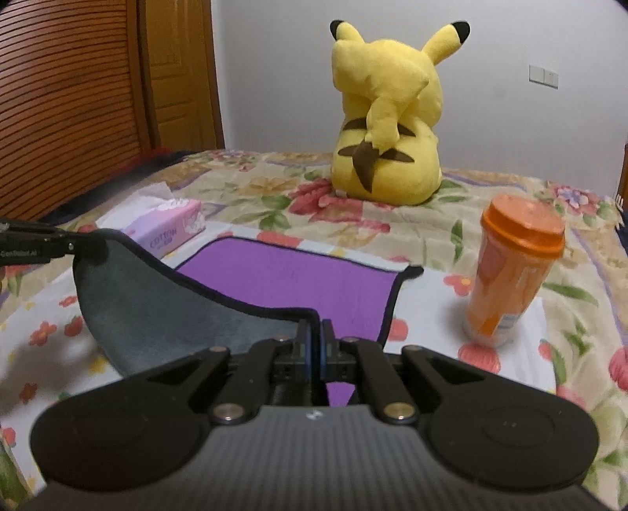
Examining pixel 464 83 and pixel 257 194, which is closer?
pixel 257 194

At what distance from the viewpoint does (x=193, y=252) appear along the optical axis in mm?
412

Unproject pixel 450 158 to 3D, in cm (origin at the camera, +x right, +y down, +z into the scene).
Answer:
(70.8, -52.0, 135.4)

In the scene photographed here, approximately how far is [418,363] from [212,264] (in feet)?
1.140

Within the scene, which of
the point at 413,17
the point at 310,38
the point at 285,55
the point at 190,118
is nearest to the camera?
the point at 413,17

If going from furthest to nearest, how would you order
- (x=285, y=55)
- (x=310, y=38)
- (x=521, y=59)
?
(x=285, y=55) → (x=310, y=38) → (x=521, y=59)

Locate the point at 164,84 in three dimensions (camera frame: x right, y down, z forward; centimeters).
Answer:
(-87.0, -99.0, 128.5)

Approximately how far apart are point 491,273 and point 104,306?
32.7 cm

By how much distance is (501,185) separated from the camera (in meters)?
0.622

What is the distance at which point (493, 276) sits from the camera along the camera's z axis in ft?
0.697

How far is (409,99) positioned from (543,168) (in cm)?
123.7

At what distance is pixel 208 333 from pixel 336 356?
111 mm

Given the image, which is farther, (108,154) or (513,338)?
(108,154)

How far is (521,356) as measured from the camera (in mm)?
225

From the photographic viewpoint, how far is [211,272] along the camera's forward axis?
36.1cm

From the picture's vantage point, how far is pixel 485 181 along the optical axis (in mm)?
654

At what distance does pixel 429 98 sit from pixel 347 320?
483 mm

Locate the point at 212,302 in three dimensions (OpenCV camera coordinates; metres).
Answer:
(-0.067, 0.029, 0.177)

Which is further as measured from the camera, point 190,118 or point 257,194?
point 190,118

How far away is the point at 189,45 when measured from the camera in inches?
51.89

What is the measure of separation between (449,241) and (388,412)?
0.440 m

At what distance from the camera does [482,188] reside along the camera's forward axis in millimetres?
620

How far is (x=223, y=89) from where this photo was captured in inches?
65.69
